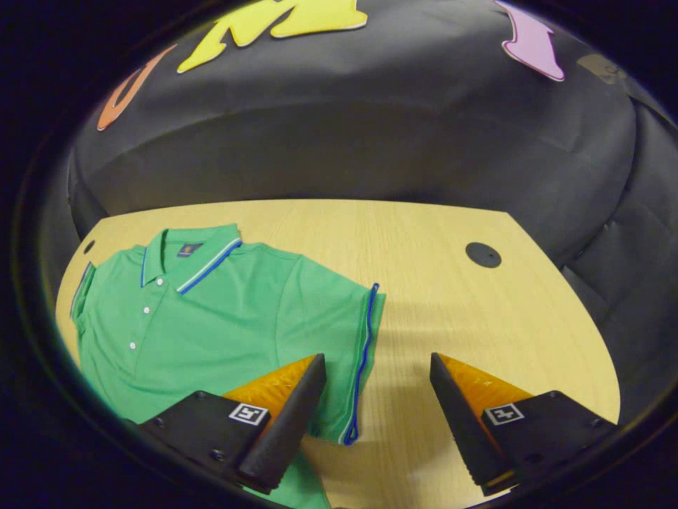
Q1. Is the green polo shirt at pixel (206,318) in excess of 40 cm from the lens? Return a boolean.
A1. False

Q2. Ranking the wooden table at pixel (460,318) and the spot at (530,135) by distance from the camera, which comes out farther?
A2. The spot at (530,135)

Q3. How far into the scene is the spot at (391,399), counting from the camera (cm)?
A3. Approx. 12.8 cm

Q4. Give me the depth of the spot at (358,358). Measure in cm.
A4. Approx. 15.7 cm

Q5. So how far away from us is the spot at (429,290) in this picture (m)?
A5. Approx. 0.215 m

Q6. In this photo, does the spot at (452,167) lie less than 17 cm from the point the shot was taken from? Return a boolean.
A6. False

